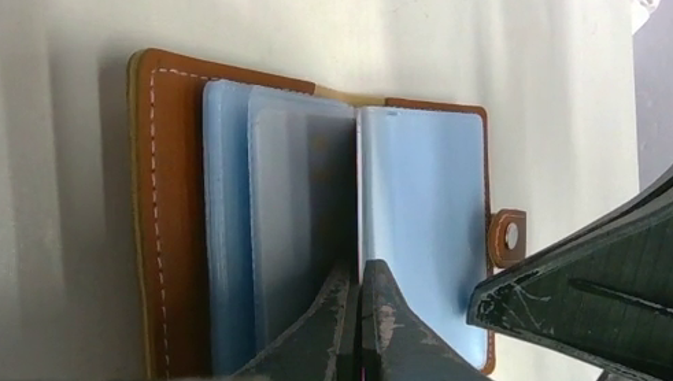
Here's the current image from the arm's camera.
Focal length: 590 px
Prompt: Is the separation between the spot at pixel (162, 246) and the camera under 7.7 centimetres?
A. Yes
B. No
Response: B

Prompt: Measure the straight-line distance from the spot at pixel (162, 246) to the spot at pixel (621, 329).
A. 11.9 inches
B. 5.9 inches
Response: B

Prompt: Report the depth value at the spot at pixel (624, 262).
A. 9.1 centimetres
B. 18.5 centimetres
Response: B

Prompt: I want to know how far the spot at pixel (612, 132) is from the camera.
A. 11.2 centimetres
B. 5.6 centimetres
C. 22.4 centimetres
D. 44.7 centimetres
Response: D

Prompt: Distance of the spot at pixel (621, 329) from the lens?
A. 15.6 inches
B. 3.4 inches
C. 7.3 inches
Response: C

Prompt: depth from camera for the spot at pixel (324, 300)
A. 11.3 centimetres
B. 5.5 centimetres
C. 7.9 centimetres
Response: A

